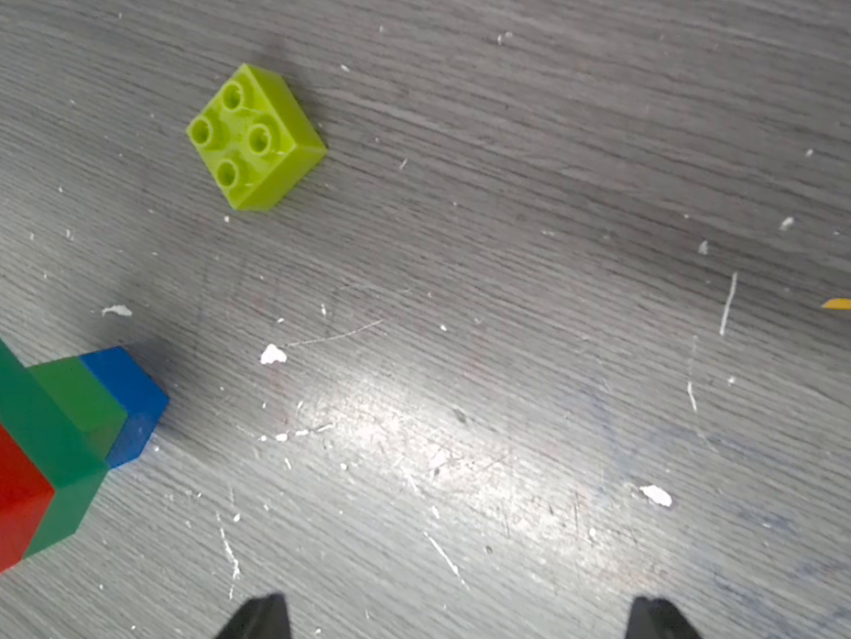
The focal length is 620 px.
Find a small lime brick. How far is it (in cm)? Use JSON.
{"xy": [259, 147], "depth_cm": 20.1}
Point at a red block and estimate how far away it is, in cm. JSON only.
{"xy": [9, 487], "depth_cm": 18.1}
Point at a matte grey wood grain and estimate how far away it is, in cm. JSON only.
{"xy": [840, 39], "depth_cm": 15.8}
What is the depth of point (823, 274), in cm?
16.3
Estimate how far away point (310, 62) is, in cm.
21.3
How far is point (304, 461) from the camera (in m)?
0.23
